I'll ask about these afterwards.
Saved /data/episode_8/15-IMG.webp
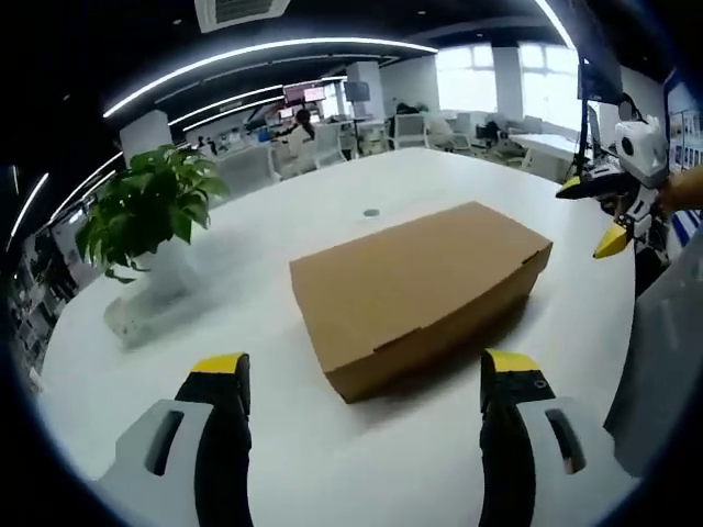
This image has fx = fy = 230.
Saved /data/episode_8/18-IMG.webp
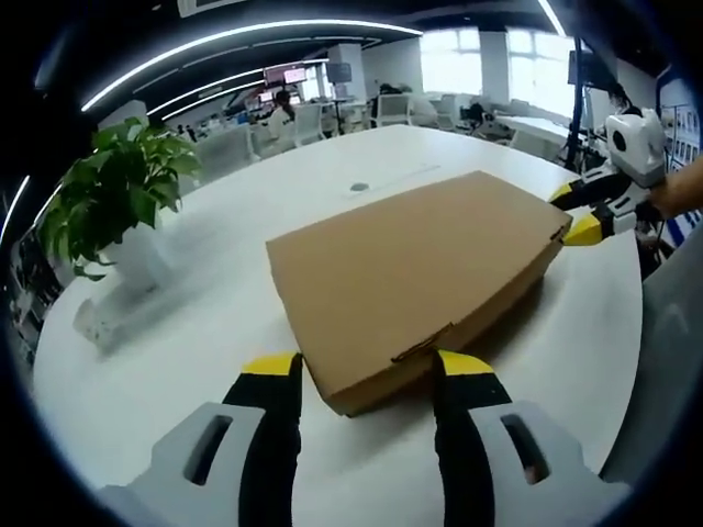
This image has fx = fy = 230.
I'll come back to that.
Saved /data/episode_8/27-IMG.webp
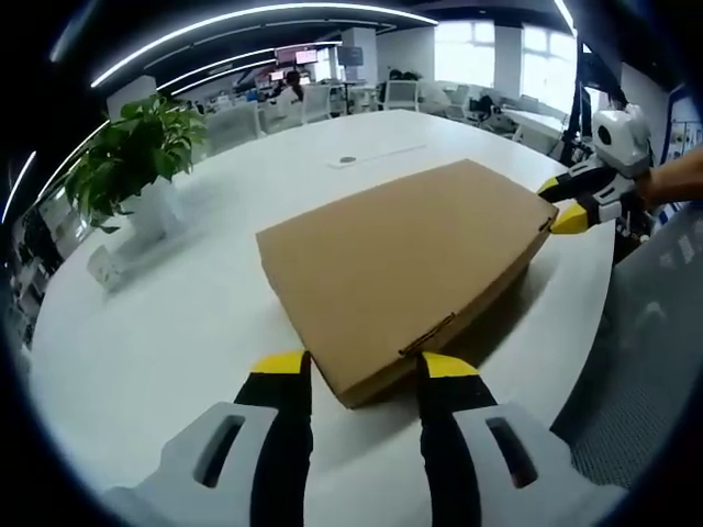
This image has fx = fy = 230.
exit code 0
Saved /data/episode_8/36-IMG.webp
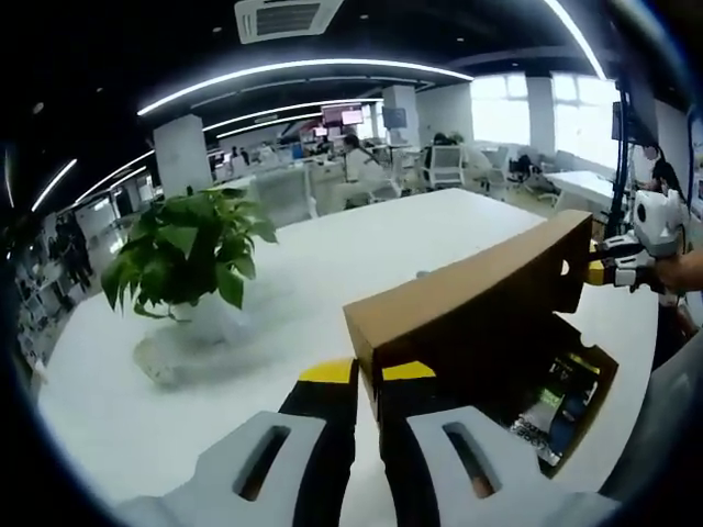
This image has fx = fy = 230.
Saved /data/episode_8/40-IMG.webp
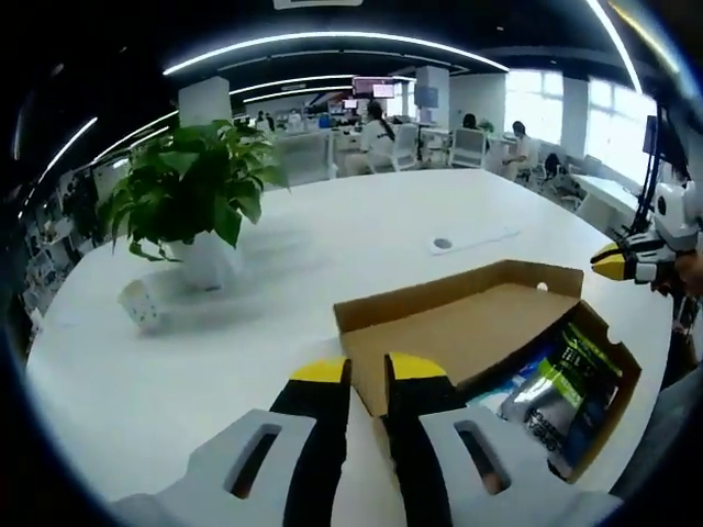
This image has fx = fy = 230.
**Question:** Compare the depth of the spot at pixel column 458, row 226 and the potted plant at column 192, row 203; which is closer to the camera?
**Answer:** potted plant at column 192, row 203

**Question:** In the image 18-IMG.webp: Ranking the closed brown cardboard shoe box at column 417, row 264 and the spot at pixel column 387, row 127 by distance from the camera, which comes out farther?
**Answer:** spot at pixel column 387, row 127

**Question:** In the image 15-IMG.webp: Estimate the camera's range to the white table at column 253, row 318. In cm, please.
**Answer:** 32.3

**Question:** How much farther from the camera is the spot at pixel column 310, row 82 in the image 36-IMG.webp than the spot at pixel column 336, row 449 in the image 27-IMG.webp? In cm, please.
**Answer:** 431.9

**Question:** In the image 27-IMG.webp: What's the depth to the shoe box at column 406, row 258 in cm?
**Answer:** 16.2

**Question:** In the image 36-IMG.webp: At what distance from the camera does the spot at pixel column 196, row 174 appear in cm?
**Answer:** 399.6

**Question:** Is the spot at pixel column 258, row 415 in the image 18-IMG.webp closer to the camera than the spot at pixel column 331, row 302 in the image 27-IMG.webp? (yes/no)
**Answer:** Yes

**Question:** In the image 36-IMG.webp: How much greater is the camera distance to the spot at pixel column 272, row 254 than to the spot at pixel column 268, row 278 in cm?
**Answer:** 12.8

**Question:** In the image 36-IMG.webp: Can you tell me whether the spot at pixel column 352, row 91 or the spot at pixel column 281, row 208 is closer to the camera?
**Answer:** spot at pixel column 281, row 208

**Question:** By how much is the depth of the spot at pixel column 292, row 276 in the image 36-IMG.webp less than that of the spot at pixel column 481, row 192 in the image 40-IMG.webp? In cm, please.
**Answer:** 16.0

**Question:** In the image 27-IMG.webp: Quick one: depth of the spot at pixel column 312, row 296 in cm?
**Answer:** 14.4

